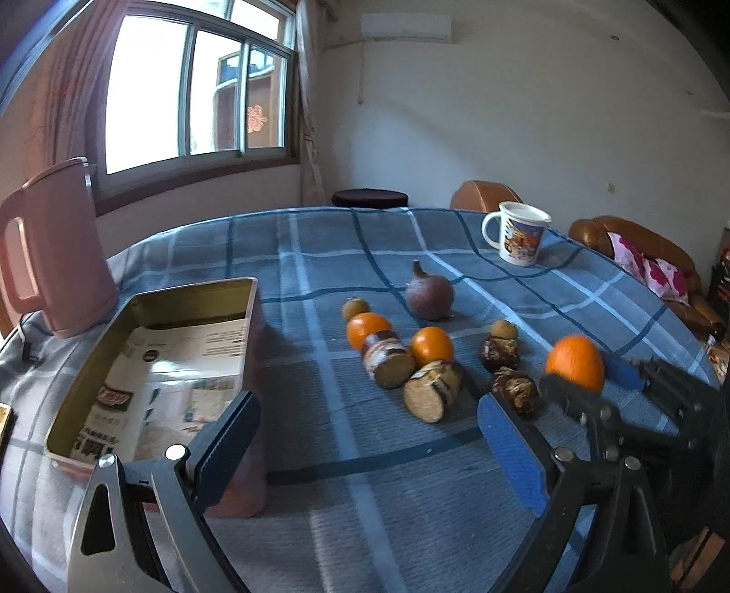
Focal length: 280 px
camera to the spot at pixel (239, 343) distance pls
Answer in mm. Somewhere near 233 millimeters.
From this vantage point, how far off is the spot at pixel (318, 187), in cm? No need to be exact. Roughly 228 centimeters from the viewpoint.
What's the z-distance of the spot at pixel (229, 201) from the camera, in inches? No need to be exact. Around 57 inches.
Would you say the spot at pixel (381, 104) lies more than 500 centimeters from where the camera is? no
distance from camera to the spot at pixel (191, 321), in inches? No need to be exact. Depth: 10 inches.
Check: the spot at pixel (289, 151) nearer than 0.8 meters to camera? no
